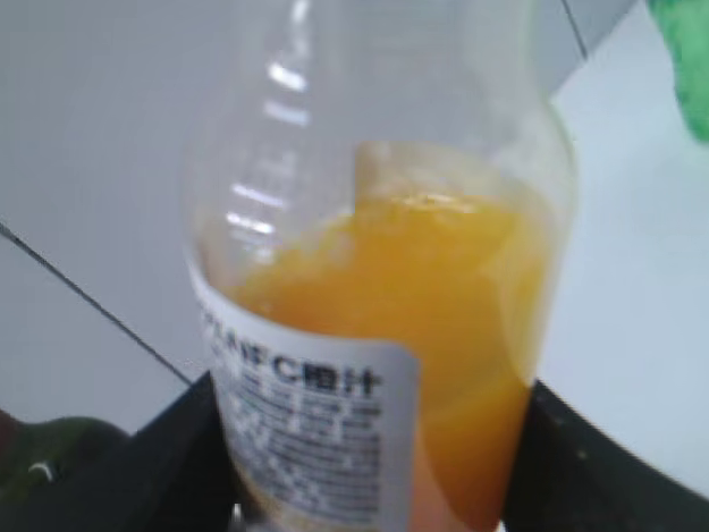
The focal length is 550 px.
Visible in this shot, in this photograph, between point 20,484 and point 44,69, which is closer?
point 20,484

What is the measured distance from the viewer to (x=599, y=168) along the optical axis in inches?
16.62

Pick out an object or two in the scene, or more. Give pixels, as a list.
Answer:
- NFC orange juice (388, 314)

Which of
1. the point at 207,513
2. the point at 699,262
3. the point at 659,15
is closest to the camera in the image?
the point at 207,513

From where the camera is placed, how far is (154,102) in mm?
366

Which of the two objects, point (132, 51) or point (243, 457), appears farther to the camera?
point (132, 51)

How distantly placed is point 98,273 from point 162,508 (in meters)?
0.34

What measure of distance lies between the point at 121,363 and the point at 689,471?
0.35 m

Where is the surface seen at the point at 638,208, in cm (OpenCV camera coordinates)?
(18.9, -3.9, 37.1)

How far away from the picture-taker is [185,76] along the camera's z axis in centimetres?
36.9

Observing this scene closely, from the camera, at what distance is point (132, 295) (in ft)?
1.27

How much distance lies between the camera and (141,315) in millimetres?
395

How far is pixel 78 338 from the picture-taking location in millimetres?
387

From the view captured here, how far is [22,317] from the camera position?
368mm

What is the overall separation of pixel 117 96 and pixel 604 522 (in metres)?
0.37

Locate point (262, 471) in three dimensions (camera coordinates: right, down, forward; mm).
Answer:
(-12, 28, 77)

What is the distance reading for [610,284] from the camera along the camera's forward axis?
1.108 feet

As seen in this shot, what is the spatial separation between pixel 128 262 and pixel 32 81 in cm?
12.4
